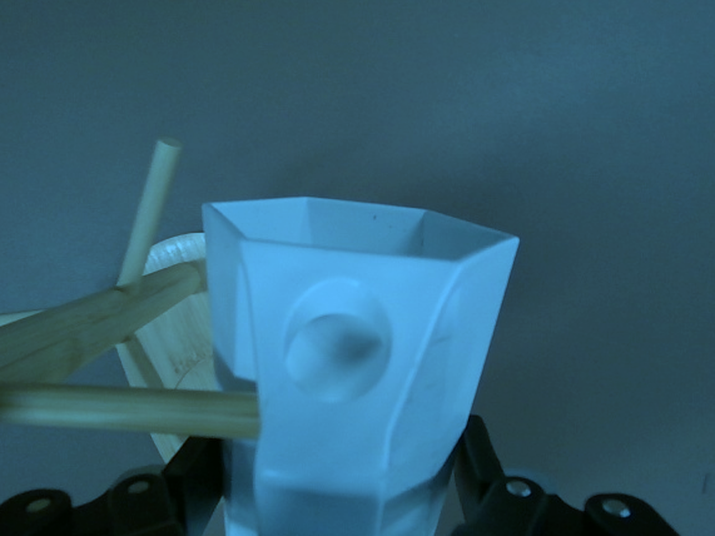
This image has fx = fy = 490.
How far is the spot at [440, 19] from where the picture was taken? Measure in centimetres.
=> 37.4
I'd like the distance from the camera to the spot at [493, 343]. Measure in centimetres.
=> 40.5
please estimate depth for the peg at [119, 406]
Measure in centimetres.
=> 11.0
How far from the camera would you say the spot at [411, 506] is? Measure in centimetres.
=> 12.5
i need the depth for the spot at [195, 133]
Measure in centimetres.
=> 36.5
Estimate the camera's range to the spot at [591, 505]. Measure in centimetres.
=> 10.4
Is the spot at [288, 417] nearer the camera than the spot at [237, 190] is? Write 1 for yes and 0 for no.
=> 1
